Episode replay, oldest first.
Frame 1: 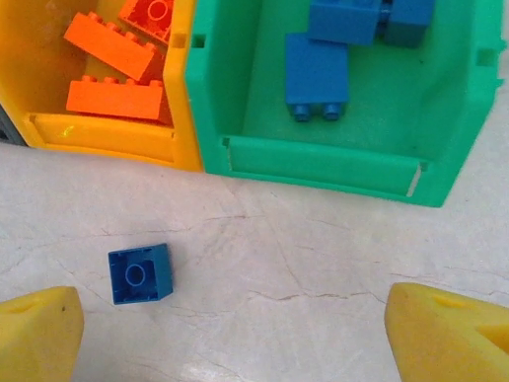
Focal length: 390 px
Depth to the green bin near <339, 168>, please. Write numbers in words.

Nineteen centimetres.

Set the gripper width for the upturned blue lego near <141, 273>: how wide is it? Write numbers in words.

Four centimetres.

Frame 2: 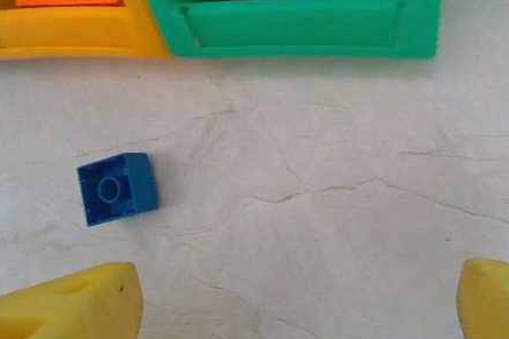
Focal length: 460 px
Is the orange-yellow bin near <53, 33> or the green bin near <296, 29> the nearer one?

The green bin.

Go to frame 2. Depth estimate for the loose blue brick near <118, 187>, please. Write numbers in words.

Twenty-three centimetres.

